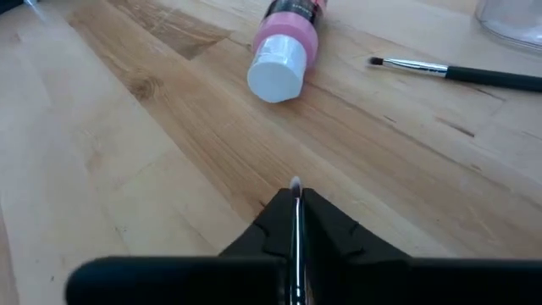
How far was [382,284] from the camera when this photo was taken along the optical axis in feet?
0.139

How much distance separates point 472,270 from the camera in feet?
0.115

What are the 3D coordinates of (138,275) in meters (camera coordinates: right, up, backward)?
(-0.017, -0.016, -0.035)

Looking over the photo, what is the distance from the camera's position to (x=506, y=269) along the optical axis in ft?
0.115

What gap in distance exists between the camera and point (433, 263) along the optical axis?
0.116 ft

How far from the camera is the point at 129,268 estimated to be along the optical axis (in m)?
0.035

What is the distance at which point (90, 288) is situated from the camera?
0.036m

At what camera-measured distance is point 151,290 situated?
0.036m

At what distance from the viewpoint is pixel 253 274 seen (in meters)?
0.035

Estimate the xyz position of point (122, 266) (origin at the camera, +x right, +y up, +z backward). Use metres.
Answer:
(-0.019, -0.015, -0.035)

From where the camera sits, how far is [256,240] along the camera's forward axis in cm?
6.5
